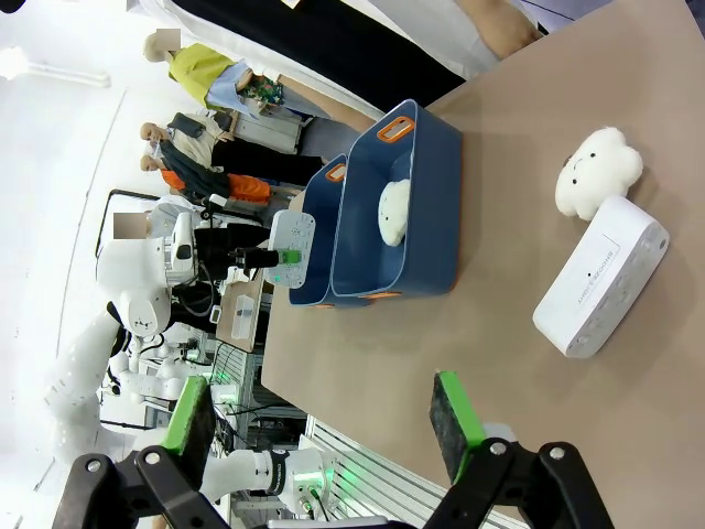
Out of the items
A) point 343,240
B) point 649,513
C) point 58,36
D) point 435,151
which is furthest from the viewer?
point 58,36

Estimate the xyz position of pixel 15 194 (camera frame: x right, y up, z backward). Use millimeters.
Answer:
(-3205, 738, -2762)

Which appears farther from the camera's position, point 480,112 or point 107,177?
point 107,177

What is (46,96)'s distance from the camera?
2.938m

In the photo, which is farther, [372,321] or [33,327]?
[33,327]

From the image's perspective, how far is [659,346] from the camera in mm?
271

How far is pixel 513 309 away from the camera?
445mm

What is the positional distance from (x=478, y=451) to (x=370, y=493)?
2.946 ft

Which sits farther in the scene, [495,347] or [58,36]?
[58,36]

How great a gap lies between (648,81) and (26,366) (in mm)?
4186

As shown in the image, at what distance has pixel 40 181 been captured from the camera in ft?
9.525

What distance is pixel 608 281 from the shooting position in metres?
0.263

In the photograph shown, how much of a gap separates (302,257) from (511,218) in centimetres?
35.7

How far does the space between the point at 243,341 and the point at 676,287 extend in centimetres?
207.0

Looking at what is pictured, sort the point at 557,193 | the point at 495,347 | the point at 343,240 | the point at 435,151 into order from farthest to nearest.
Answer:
1. the point at 343,240
2. the point at 435,151
3. the point at 495,347
4. the point at 557,193

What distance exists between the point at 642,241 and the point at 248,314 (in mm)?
2066

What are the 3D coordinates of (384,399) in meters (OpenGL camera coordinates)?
(0.053, -0.214, -0.648)

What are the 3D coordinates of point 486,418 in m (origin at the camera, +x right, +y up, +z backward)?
(0.158, -0.173, -0.435)

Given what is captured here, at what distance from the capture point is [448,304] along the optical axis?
0.558m

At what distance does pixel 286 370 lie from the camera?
1115 mm

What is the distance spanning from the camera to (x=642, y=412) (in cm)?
26.9

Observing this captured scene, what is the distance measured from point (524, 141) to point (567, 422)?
0.352 metres

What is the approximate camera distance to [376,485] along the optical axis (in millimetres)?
846
